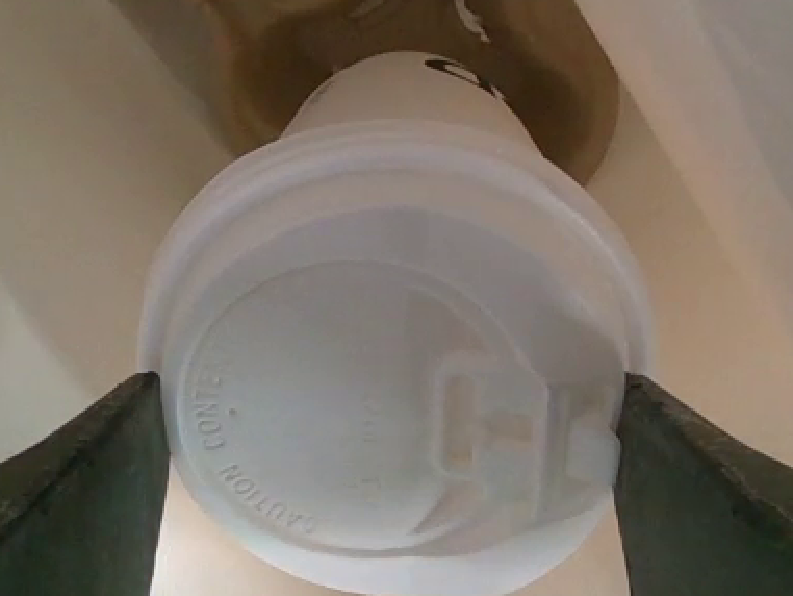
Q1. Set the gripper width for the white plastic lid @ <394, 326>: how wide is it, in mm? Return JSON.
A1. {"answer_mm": 83}

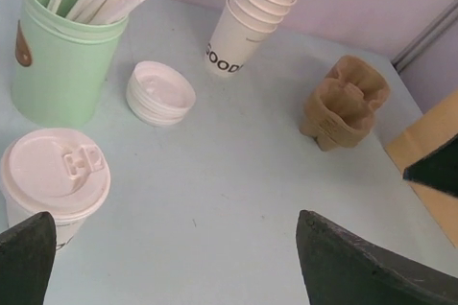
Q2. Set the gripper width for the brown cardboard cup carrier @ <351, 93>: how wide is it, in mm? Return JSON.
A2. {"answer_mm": 106}

